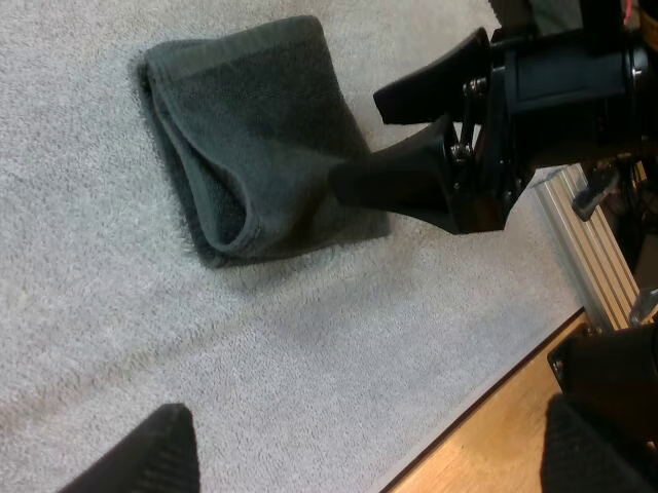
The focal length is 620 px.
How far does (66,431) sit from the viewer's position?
0.30m

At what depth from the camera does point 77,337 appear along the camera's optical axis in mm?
316

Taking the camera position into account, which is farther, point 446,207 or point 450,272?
point 450,272

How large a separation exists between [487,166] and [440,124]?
0.097 ft

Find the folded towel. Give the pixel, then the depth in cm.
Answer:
(248,135), 38.9 cm

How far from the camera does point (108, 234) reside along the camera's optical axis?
34.0 centimetres

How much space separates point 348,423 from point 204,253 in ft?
0.46

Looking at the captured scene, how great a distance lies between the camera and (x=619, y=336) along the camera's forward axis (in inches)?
19.53

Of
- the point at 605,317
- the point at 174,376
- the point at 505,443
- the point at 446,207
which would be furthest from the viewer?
the point at 605,317

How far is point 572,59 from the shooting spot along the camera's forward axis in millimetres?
262

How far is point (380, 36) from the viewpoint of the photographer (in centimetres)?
52.8

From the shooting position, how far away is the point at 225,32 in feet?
1.41

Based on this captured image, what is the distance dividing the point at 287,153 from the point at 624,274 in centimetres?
39.5

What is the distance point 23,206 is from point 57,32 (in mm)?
109

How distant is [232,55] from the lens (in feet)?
1.27

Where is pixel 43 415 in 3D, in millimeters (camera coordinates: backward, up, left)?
(-297, -74, 141)

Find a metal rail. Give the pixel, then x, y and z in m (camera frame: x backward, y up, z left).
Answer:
(591,248), at (-0.601, 0.010, -0.237)

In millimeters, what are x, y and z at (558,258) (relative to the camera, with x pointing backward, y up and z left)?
(-597, 0, -205)

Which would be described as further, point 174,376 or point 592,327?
point 592,327
